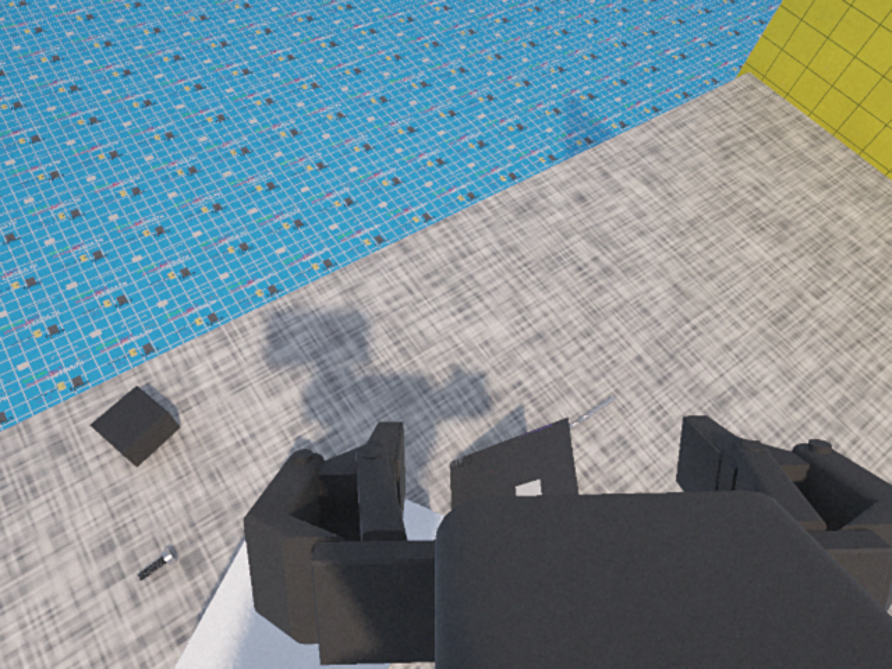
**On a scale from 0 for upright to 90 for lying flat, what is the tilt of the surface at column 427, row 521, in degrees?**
90

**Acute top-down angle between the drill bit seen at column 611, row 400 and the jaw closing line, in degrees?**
34

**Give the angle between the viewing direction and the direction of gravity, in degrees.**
30

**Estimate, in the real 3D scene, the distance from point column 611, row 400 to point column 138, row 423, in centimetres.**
35

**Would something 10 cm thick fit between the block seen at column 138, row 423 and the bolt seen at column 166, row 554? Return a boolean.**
false

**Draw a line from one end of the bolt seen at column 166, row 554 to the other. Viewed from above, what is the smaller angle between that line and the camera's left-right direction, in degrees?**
40

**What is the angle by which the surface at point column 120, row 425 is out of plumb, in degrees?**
90

